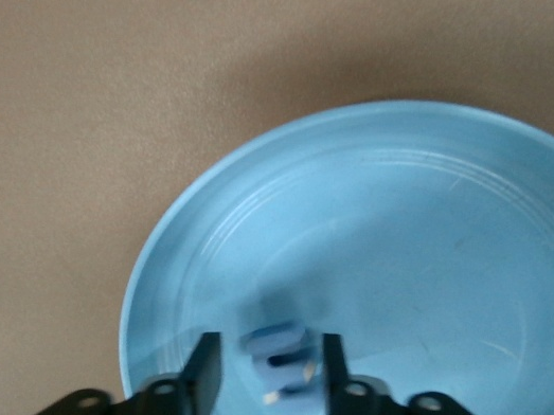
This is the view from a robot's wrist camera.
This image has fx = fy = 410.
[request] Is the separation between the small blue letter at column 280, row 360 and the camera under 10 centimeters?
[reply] No
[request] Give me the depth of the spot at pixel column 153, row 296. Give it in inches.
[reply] 6.2 inches
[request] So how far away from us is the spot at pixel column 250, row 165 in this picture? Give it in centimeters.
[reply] 13.8 centimeters
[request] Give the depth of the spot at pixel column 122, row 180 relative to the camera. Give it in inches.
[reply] 6.5 inches
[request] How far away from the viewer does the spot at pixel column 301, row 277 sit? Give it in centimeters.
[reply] 16.2 centimeters
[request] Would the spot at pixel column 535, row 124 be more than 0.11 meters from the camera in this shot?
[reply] Yes
